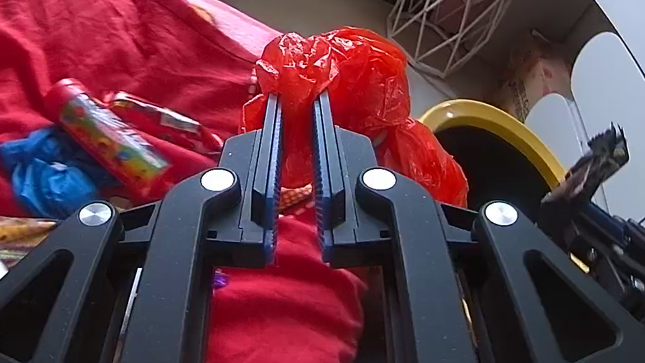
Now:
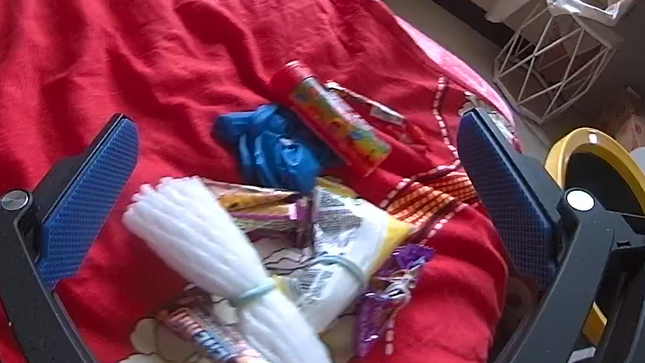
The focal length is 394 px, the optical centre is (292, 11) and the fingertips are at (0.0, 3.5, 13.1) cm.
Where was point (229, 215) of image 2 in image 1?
out of view
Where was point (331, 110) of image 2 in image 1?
[96, 130]
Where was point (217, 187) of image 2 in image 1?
out of view
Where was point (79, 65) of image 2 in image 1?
out of view
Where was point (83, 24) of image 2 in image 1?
out of view
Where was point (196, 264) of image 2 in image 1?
out of view
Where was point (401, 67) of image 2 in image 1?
[205, 63]
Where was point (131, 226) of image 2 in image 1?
out of view
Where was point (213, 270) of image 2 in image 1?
out of view
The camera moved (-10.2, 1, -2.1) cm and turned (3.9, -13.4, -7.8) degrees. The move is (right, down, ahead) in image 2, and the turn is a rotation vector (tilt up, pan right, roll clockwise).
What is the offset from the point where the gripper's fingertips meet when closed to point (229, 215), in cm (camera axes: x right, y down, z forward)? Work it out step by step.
Same point in image 1: out of view, so can't triangulate
Estimated depth ≈ 17.9 cm
Right of the camera ≈ -3.2 cm
Down from the camera ≈ 10.3 cm
From the fingertips = (right, down, depth) - fingertips = (-3.2, 10.3, 17.9) - (0.0, 3.5, 13.1) = (-3.2, 6.8, 4.8) cm
Is that point where the fingertips would close? no
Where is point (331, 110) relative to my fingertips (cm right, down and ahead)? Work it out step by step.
Same point in image 1: (96, 130)
Lens distortion: too large to triangulate
Estimated depth ≈ 24.7 cm
Right of the camera = (x - centre x) × depth / focal length = (331 - 292) × 24.7 / 394 = 2.4 cm
Down from the camera = (y - centre y) × depth / focal length = (110 - 11) × 24.7 / 394 = 6.2 cm
From the fingertips = (right, down, depth) - fingertips = (2.4, 6.2, 24.7) - (0.0, 3.5, 13.1) = (2.4, 2.7, 11.6) cm
Is that point where the fingertips would close? no
